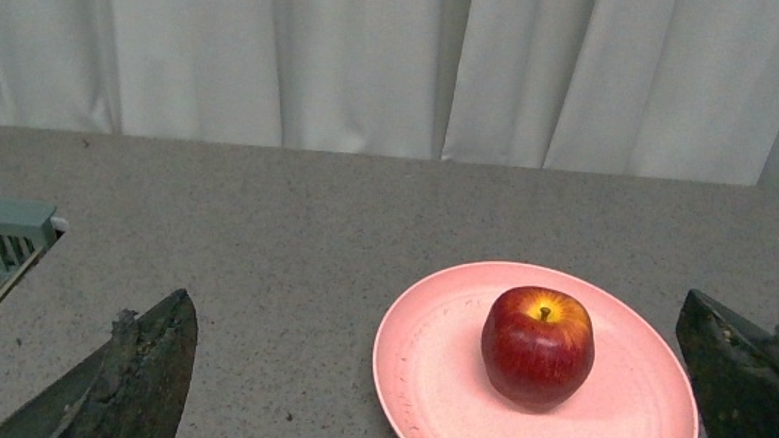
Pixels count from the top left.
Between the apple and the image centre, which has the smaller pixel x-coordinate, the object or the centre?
the centre
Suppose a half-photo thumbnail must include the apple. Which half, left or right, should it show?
right
